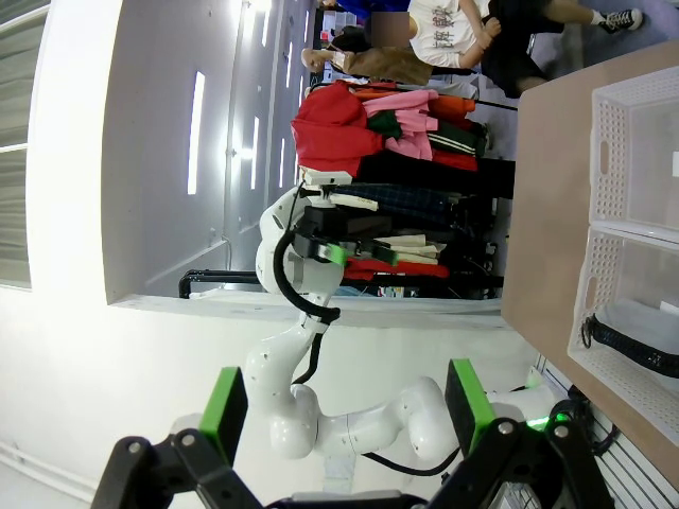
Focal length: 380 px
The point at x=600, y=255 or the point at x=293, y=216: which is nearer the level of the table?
the point at x=600, y=255

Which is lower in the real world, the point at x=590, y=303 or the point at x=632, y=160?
the point at x=632, y=160

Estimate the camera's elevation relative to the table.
46.4 centimeters

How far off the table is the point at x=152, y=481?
52.1 centimeters

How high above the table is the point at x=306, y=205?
50.9 centimeters

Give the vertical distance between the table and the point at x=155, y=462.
52.1 centimeters

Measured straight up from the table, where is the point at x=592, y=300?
4.7 centimeters

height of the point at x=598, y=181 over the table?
6.6 centimeters

